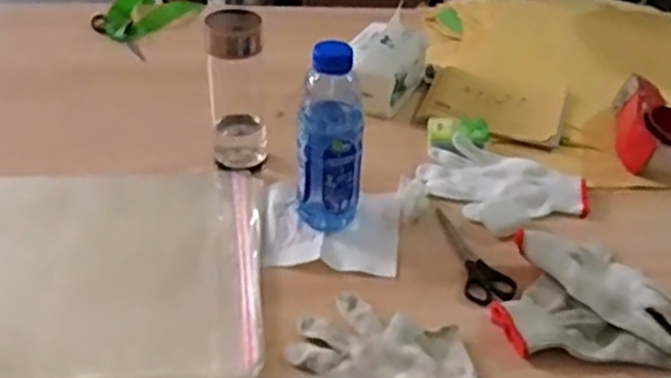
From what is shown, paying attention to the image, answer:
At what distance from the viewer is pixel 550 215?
0.83 metres

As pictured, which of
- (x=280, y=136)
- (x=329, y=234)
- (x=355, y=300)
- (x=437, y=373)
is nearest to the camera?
(x=437, y=373)

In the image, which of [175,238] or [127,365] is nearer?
[127,365]

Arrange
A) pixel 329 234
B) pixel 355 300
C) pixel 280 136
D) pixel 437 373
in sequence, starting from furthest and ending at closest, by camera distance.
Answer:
pixel 280 136, pixel 329 234, pixel 355 300, pixel 437 373

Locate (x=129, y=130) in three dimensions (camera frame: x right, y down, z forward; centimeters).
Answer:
(-26.6, -7.5, 95.5)

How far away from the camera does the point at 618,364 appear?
668 millimetres

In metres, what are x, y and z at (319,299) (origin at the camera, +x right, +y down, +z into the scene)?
(-0.016, 0.107, 0.721)

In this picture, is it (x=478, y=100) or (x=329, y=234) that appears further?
(x=478, y=100)

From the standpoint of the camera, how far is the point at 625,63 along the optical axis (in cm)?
108.9

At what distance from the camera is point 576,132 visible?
975 millimetres

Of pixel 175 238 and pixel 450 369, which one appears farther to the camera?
pixel 175 238

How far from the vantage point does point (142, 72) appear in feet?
3.49

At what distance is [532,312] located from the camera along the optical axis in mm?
708

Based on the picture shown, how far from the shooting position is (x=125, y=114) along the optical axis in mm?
977

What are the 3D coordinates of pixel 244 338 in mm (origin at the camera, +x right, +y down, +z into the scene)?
(-82, 136, 672)

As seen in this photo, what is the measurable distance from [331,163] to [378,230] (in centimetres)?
10.5

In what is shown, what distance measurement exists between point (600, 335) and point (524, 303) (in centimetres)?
7.4

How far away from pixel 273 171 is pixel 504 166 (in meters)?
0.28

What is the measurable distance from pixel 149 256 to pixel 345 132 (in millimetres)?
239

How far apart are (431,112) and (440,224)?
0.21m

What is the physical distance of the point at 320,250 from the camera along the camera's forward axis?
0.77 m

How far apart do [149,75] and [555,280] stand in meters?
0.64

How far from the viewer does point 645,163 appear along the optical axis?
0.91 m
